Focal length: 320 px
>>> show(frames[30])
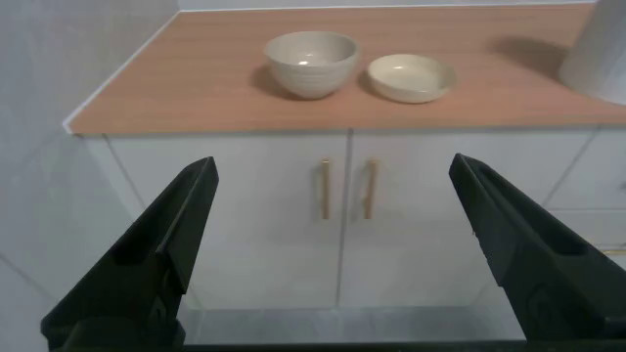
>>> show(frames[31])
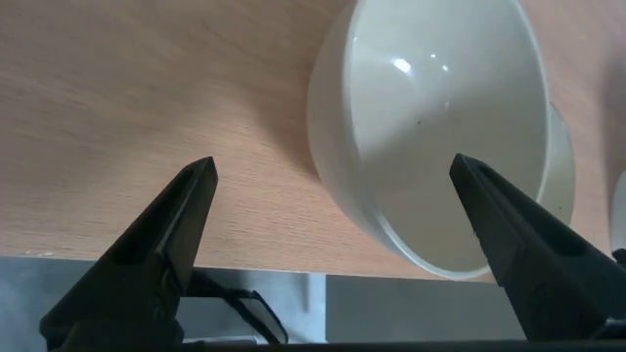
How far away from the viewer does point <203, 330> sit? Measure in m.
0.676 meters
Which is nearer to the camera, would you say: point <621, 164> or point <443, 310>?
Point <621, 164>
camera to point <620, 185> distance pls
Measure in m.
0.403 meters
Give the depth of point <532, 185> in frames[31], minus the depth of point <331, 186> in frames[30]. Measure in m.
-0.382 meters
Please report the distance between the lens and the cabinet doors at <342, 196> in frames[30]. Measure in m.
0.561 meters
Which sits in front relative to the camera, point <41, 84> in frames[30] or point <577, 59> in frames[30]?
Point <41, 84> in frames[30]
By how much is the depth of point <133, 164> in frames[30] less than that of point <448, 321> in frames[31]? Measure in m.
0.099 meters
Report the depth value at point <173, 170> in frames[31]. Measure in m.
0.114 meters
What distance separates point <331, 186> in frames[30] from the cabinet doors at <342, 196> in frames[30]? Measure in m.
0.031 meters
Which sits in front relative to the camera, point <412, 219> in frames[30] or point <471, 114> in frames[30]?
Point <471, 114> in frames[30]
